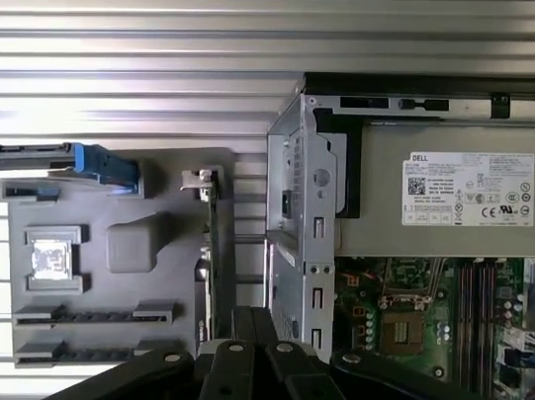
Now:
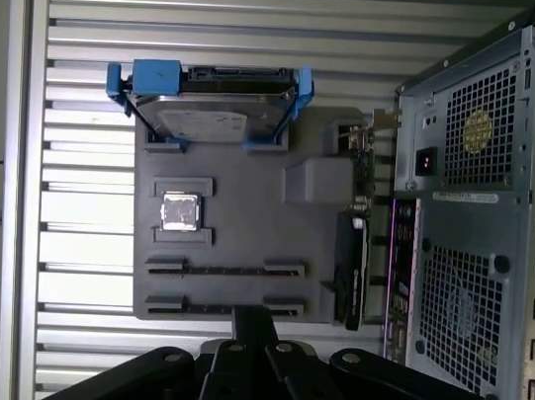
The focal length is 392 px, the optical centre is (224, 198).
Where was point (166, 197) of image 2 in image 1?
[36, 246]
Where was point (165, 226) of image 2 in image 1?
[37, 275]
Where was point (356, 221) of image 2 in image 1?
[201, 271]
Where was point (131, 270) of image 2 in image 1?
[10, 317]
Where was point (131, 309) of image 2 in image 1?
[11, 356]
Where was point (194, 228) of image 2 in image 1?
[65, 276]
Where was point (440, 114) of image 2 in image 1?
[291, 157]
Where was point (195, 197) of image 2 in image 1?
[64, 245]
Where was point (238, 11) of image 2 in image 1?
[106, 56]
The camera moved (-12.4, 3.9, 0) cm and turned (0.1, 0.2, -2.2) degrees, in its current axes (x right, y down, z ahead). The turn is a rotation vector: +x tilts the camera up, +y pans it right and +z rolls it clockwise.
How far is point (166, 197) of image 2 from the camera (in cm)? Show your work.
Match in image 1: (36, 246)
Lens distortion: small
With the camera's turn undone = (36, 246) rotated by (-0.1, -0.2, 2.2) degrees = (33, 239)
Disparity in x = 33 − 166 = -133 px
Pixels from centre = 33 − 224 = -191 px
Depth = (focal length × move right − pixels from centre × move ahead) ÷ disparity = (392 × (-12.4) − (-191) × 0) ÷ (-133) = (-4860.8 − 0) ÷ (-133) = -4860.8 ÷ (-133) = 36.5 cm
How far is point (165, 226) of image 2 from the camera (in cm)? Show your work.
Match in image 1: (37, 275)
Lens distortion: small
With the camera's turn undone = (37, 275) rotated by (-0.1, -0.2, 2.2) degrees = (32, 269)
Disparity in x = 32 − 165 = -133 px
Pixels from centre = 32 − 224 = -192 px
Depth = (focal length × move right − pixels from centre × move ahead) ÷ disparity = (392 × (-12.4) − (-192) × 0) ÷ (-133) = (-4860.8 − 0) ÷ (-133) = -4860.8 ÷ (-133) = 36.5 cm
